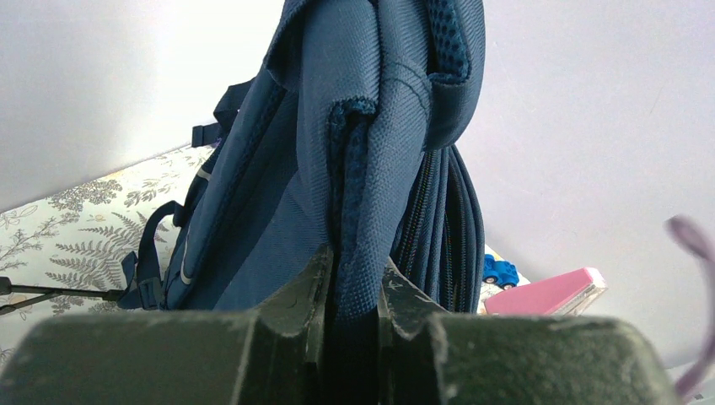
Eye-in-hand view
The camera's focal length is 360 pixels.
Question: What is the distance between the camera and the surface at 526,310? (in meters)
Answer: It's 0.646 meters away.

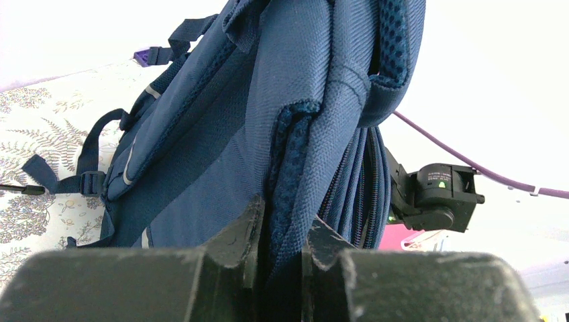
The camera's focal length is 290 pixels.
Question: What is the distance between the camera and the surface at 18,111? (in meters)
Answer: It's 0.415 meters away.

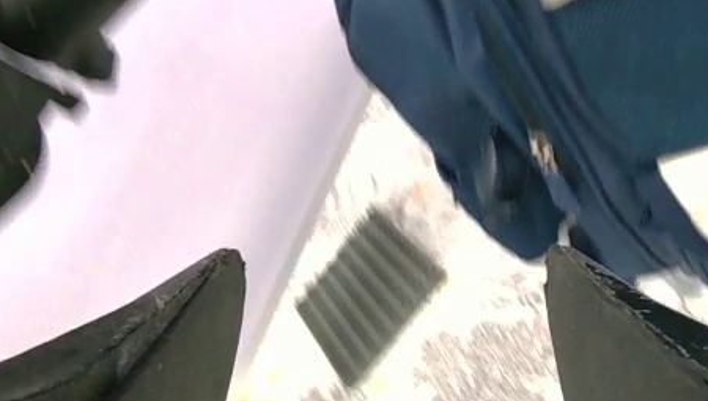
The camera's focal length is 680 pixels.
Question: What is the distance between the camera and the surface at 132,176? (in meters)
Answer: It's 0.701 meters away.

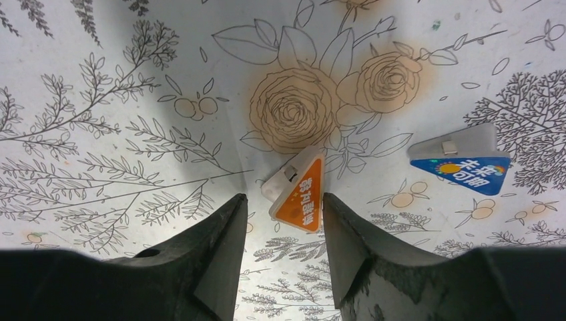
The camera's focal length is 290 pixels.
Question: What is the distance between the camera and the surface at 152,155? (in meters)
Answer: It's 0.142 meters away.

